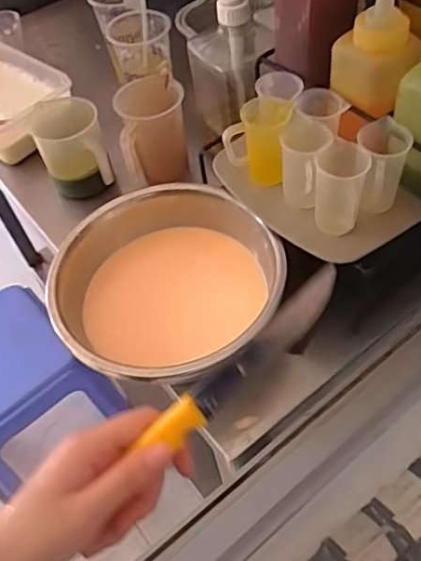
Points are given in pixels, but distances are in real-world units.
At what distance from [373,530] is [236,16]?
0.666 metres

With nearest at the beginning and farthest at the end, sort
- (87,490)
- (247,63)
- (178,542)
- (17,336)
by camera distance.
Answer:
(87,490) < (178,542) < (247,63) < (17,336)

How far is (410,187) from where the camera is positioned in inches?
23.36

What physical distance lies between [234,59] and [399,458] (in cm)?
55.9

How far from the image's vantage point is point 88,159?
77.1cm

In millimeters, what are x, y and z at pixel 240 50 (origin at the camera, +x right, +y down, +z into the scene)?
(41, -306, 743)

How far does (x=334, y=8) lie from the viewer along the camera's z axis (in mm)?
592

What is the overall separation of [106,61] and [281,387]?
29.40 inches

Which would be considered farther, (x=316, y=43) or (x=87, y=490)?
(x=316, y=43)

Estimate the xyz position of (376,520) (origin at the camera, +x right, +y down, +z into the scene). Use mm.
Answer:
(211, 304, 714)

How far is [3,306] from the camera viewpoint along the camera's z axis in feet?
3.764

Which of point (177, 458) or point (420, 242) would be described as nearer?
point (177, 458)

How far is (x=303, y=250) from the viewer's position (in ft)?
1.923

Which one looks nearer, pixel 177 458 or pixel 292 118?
pixel 177 458

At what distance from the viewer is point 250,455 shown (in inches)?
23.09

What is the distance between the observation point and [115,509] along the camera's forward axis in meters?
0.329

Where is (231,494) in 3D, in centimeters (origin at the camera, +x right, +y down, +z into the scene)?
(2.1, 21.2, 56.5)

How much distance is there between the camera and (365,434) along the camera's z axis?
0.595 meters

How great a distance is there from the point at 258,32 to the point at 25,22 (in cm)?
69.5

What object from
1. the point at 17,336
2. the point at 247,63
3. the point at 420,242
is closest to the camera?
the point at 420,242

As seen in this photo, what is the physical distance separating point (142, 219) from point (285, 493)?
0.352m

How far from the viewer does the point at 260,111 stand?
60.5 cm

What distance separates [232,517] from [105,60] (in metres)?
0.854
